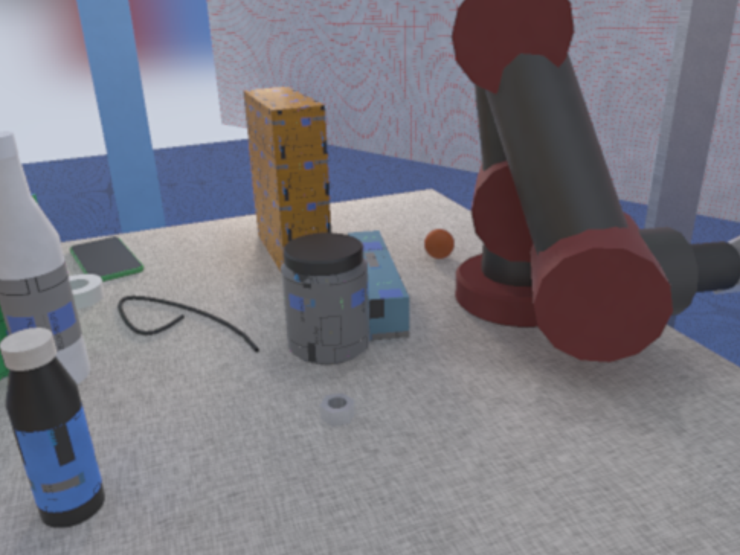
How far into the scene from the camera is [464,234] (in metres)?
0.916

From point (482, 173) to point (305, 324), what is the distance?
24.2cm

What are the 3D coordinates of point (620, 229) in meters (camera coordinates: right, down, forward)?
(0.207, -0.040, 0.537)

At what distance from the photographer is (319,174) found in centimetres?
74.5

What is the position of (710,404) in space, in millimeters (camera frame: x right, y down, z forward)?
(280, 105, 538)

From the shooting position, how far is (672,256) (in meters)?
0.540

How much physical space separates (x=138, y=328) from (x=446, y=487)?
0.382m

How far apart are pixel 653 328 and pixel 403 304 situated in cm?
22.4

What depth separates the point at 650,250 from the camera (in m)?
0.539

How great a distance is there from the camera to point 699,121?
5.861ft

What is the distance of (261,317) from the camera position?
0.695 m

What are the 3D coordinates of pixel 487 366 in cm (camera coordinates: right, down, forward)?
(10.9, 8.3, 59.6)

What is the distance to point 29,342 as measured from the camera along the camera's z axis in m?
0.382

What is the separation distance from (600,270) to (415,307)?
245 millimetres

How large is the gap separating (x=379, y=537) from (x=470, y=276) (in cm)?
34.7

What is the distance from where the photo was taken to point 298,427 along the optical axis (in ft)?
1.698

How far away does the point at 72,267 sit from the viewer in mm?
840
